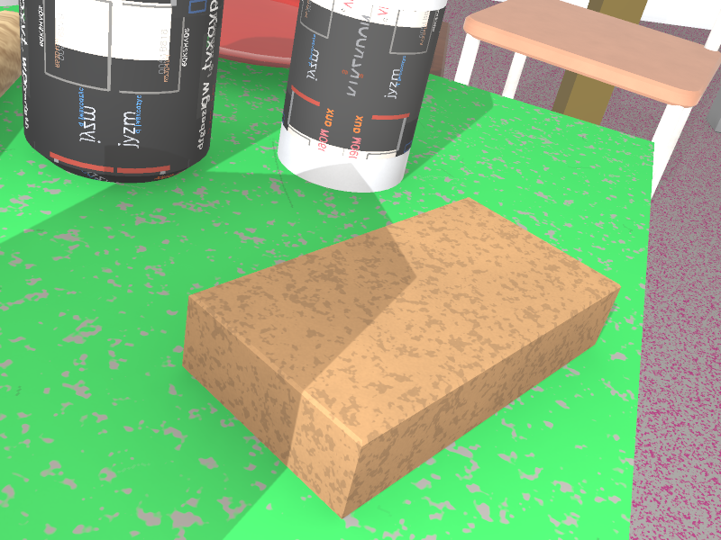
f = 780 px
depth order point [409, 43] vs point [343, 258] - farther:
Point [409, 43]
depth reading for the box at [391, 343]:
19.5 centimeters
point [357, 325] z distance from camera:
19.8 centimeters
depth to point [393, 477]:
18.7 centimeters
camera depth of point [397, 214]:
30.7 centimeters
